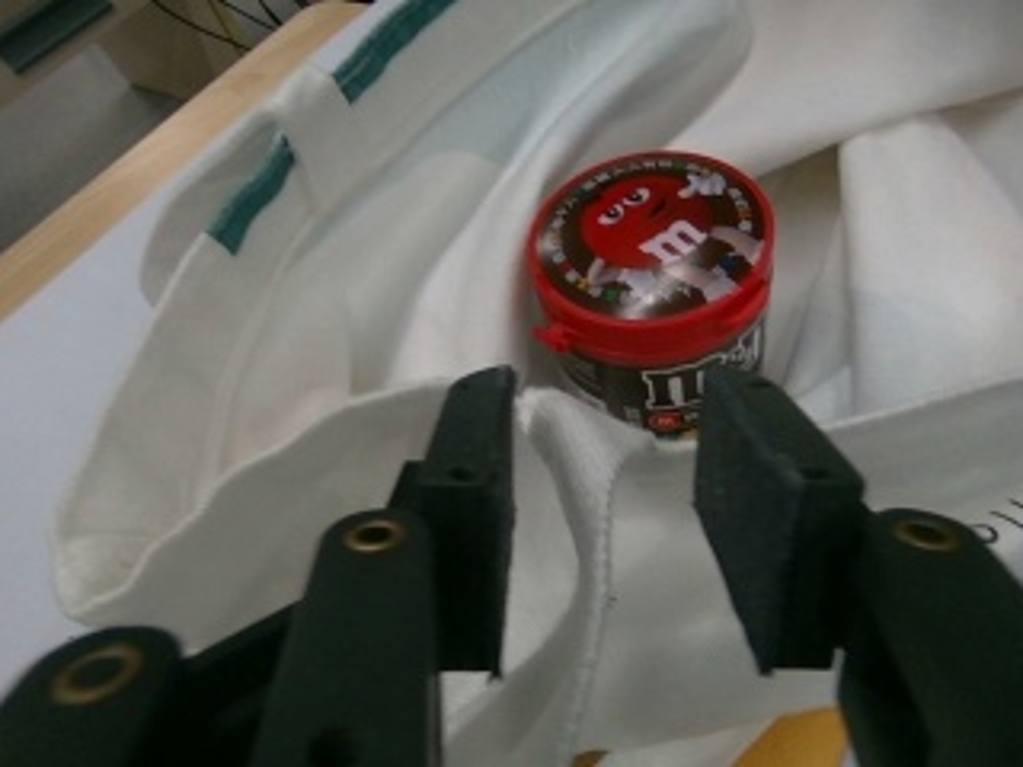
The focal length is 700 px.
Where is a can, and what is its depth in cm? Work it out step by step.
Location: (650, 250)
Edges: (538, 294), (768, 294)
Size in the image = 768 - 538 = 230 px
Actual size ~ 5.6 cm
Depth = focal length * actual size / size in the image = 700 * 5.6 / 230 = 17.0 cm
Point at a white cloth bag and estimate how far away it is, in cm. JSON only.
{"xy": [970, 135], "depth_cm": 24.5}
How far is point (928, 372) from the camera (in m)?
0.185
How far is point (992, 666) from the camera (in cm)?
5.4
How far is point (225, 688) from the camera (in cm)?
6.5
